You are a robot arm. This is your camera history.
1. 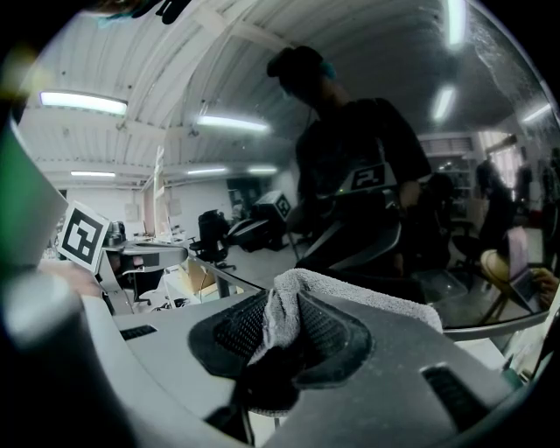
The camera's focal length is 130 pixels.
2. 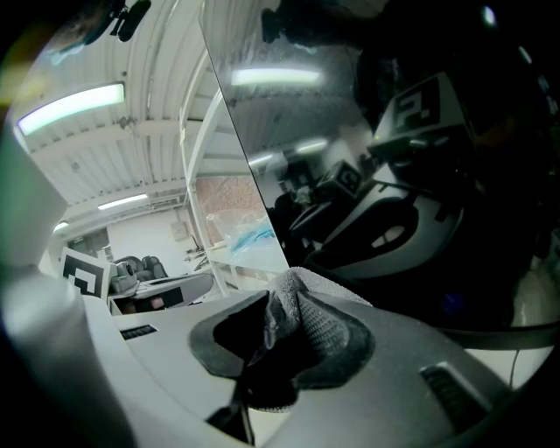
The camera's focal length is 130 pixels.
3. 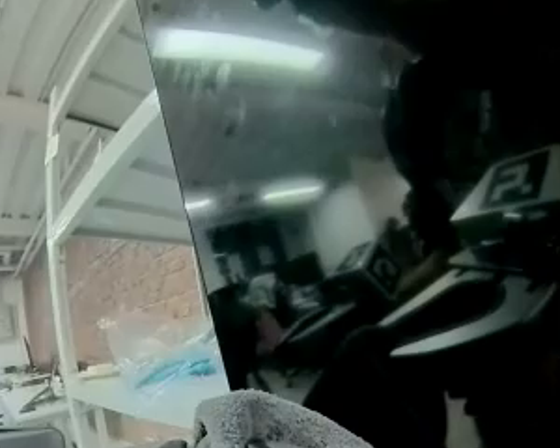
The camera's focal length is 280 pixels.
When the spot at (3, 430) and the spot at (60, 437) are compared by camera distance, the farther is the spot at (60, 437).
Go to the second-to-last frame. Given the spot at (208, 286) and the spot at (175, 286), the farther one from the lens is the spot at (208, 286).
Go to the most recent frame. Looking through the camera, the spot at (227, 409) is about 3.5 in away.
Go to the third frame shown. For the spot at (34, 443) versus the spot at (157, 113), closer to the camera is the spot at (34, 443).
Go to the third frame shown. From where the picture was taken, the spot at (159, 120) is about 15.7 in away.
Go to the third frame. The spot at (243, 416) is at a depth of 3.4 in.
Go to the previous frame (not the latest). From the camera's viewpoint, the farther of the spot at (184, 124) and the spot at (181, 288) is the spot at (184, 124).
